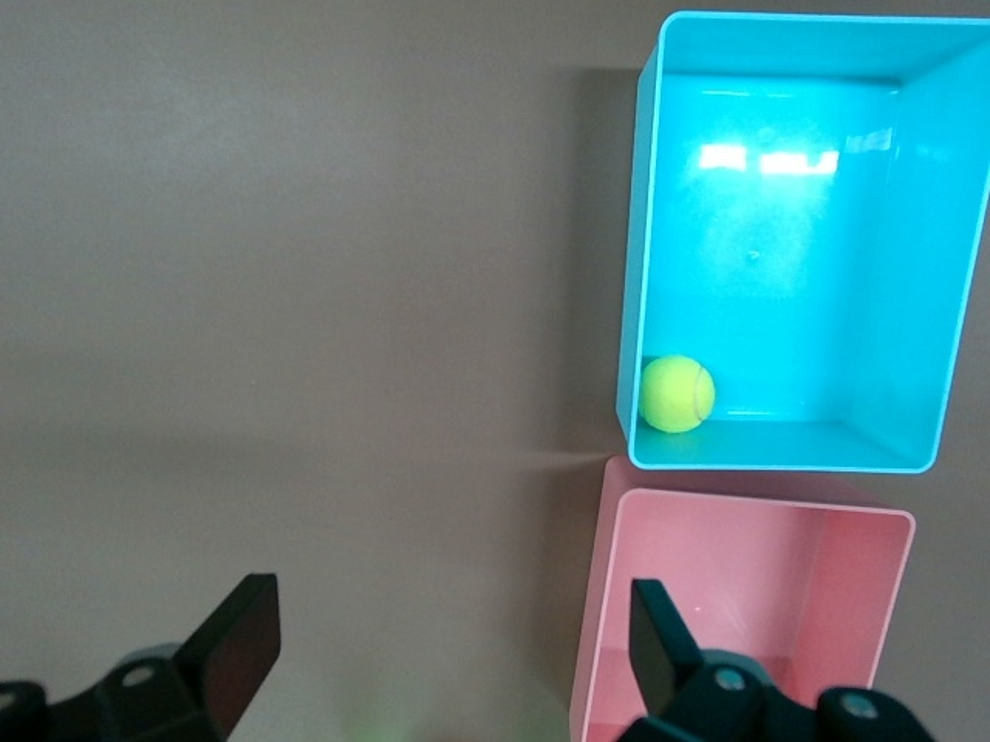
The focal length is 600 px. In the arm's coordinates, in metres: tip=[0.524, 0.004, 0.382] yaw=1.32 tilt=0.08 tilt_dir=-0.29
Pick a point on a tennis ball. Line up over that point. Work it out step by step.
Tennis ball: at (675, 382)
Where the gripper would land: (484, 355)
Gap right in the image ~ 0.162 m
Gap up in the image ~ -0.017 m
Image right, in the arm's axes = (cos(yaw), sin(yaw)) = (cos(1.32), sin(1.32)) = (0.248, 0.969)
Image up, in the arm's axes = (-sin(yaw), cos(yaw)) = (-0.969, 0.248)
Move = gap right * image right + gap up * image up = 0.162 * (0.248, 0.969) + (-0.017) * (-0.969, 0.248) = (0.057, 0.153) m
New position = tip + move = (0.524, 0.004) + (0.057, 0.153) = (0.581, 0.157) m
Distance to move = sqrt(0.057**2 + 0.153**2) = 0.163 m
Lined up to begin with (within 0.02 m)? 0.163 >= 0.02, so no
